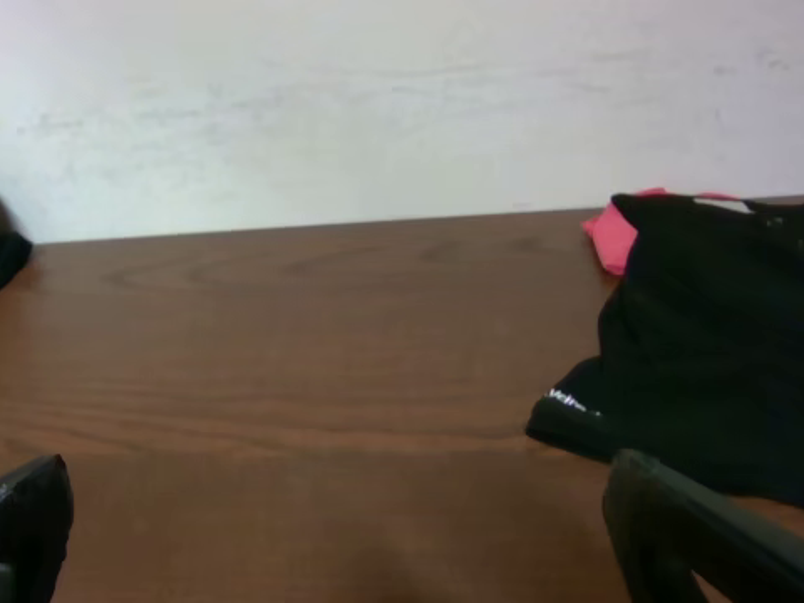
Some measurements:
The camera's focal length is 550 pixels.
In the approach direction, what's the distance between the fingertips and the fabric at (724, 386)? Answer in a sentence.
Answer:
The gripper's remaining advance to be level with the fabric at (724, 386) is 19.8 cm.
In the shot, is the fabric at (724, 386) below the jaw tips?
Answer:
No.
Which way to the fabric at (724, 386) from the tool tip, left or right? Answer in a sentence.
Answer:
Aligning the TCP with the fabric at (724, 386) requires a shift to the right.
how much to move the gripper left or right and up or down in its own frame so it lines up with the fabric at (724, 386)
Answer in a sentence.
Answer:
In the gripper frame, pointing the fingers straight at the fabric at (724, 386) calls for a shift of 23.0 cm right and 10.7 cm down.
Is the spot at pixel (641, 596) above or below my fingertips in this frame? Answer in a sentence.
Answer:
In the frame, the spot at pixel (641, 596) is below the fingertips.
